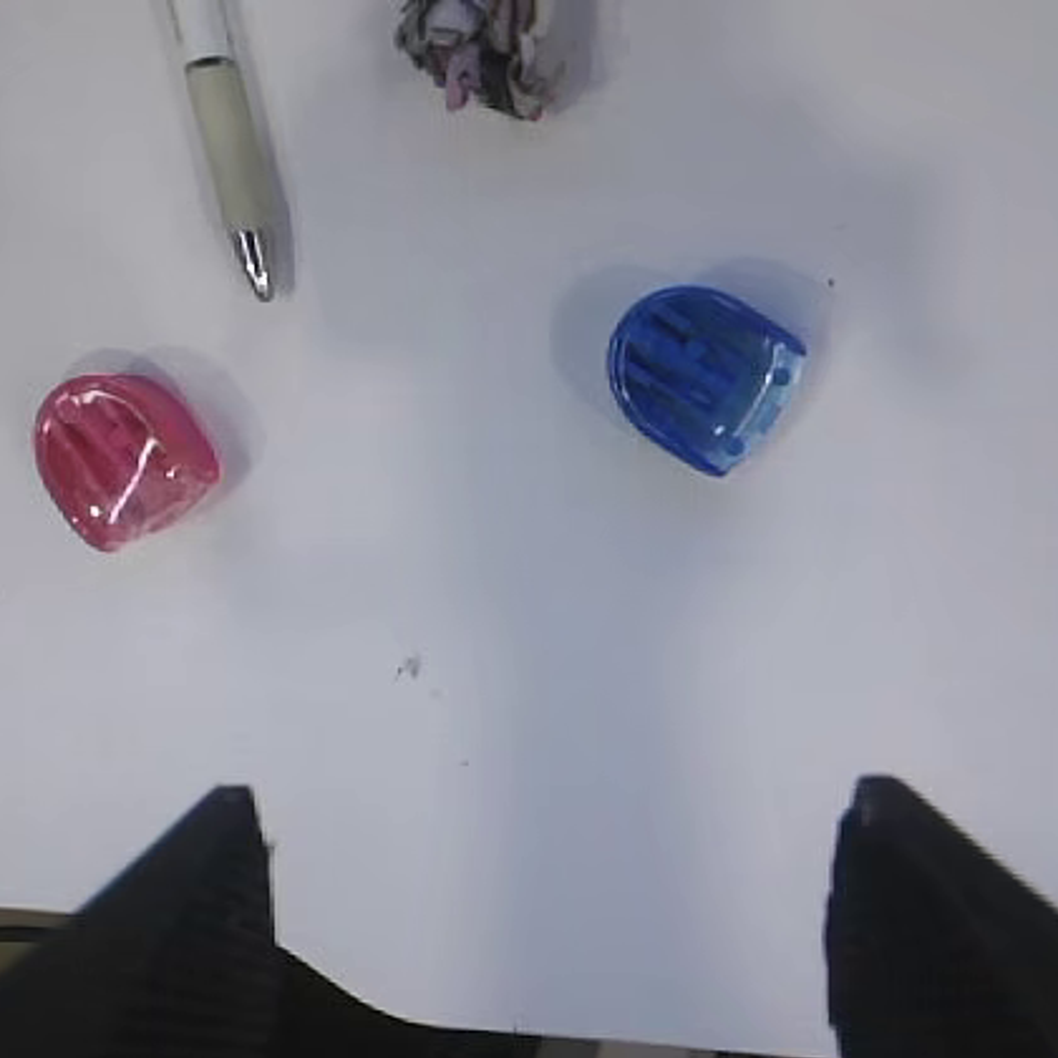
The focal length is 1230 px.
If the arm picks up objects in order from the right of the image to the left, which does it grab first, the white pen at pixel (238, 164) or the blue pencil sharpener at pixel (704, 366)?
the blue pencil sharpener
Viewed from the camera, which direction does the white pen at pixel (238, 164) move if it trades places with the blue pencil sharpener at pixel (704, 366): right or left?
right
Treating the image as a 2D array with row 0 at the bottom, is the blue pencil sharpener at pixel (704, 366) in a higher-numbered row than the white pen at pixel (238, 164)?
no
